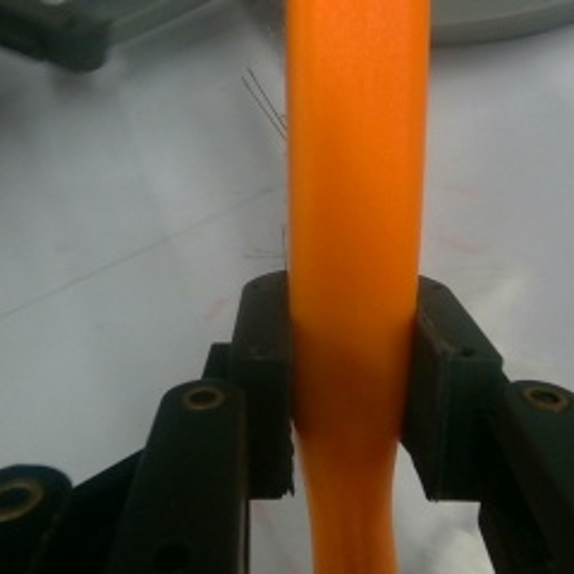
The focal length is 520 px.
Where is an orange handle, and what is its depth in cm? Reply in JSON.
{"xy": [357, 41], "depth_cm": 7.7}
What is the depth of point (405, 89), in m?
0.079
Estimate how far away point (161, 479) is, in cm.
5.6
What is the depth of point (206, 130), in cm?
24.2
